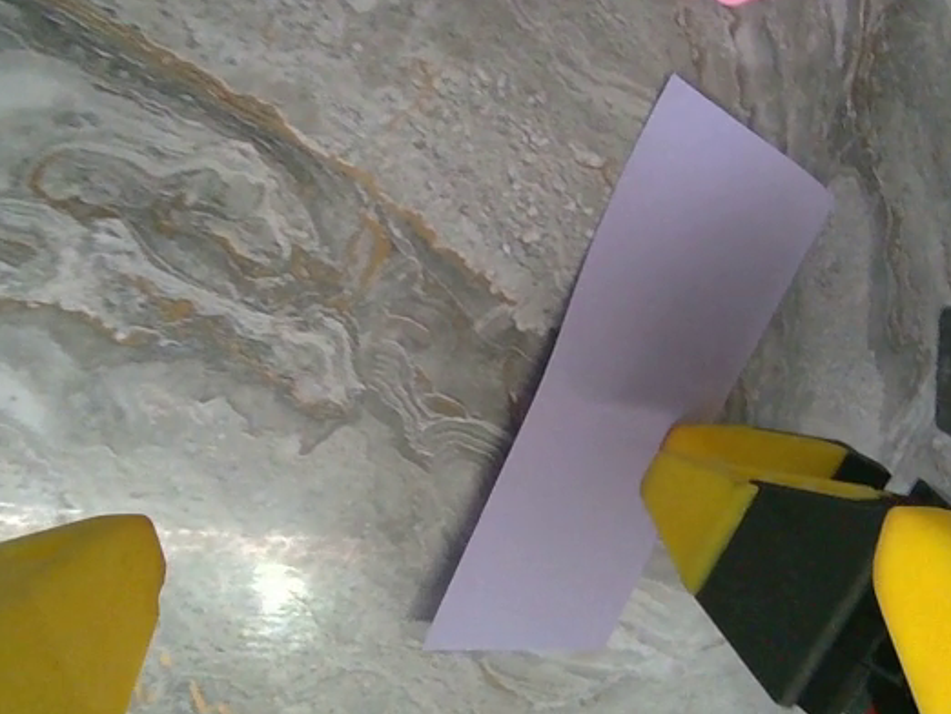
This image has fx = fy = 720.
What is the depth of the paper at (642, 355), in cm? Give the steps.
Actual size ≈ 20.3 cm
Edges: (496, 649), (754, 134)
Size in pixels = √((754 − 496)² + (649 − 134)²) = 576 px
Depth = focal length × actual size ÷ size in pixels = 720 × 20.3 ÷ 576 = 25.4 cm
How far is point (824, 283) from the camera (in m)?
0.304
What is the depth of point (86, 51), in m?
0.138
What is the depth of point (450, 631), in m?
0.235
